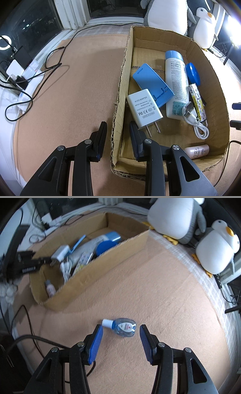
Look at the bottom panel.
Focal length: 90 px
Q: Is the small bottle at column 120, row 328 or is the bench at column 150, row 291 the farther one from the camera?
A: The bench.
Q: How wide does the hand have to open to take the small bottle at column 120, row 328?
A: Roughly 0.026 m.
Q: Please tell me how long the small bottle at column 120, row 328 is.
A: Roughly 0.057 m.
